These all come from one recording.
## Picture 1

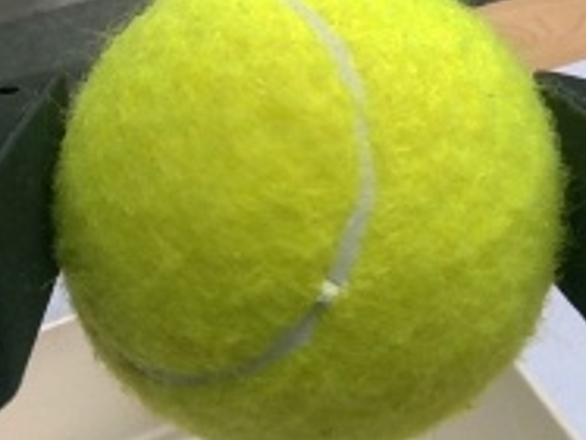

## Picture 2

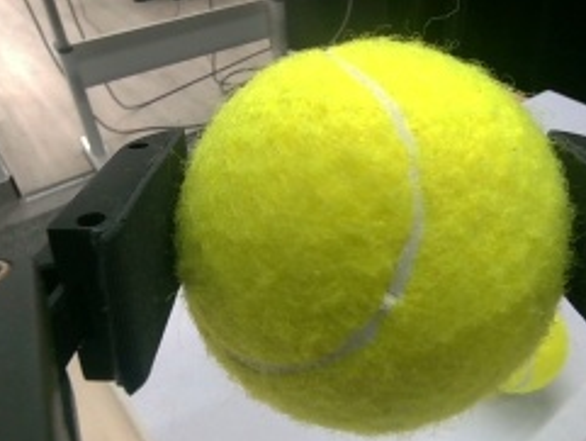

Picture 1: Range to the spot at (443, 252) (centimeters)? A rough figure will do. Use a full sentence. Looking through the camera, the spot at (443, 252) is about 8 cm away.
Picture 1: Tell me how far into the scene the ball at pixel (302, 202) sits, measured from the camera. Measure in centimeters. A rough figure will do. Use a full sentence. The distance between the lens and the ball at pixel (302, 202) is 8 cm.
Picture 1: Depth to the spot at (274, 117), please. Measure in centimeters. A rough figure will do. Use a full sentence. Seen from the camera, the spot at (274, 117) lies at a depth of 8 cm.
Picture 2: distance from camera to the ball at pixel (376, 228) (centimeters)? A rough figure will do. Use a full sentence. The depth at the ball at pixel (376, 228) is 8 cm.
